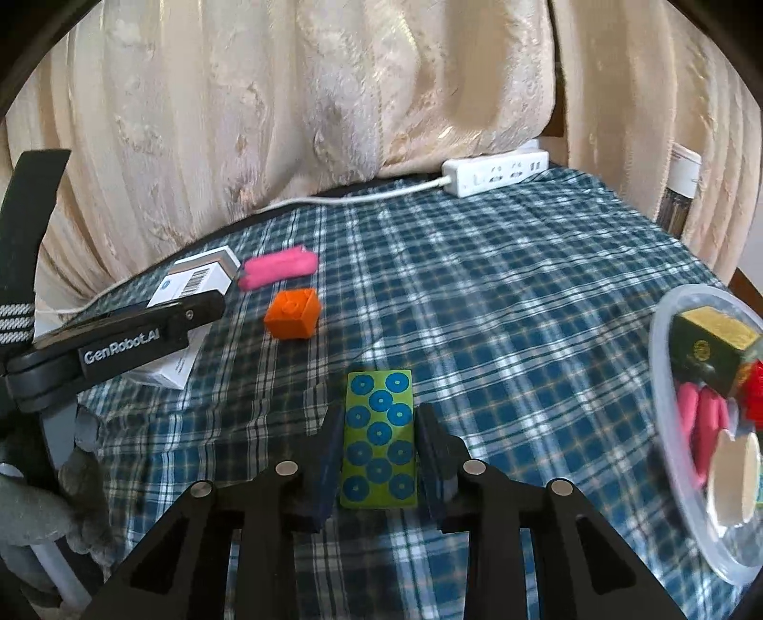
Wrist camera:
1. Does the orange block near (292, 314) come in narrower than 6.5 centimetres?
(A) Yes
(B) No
(A) Yes
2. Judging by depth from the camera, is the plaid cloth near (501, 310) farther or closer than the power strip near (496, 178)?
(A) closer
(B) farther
(A) closer
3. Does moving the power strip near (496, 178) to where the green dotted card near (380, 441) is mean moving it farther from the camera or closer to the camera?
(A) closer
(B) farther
(A) closer
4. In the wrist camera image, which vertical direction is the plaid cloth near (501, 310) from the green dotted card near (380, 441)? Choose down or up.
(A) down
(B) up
(B) up
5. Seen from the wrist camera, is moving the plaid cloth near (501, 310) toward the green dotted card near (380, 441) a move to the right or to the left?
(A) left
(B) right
(A) left
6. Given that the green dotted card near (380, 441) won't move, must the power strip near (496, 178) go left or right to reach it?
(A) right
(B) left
(B) left
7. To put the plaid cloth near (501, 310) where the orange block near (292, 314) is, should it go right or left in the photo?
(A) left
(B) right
(A) left
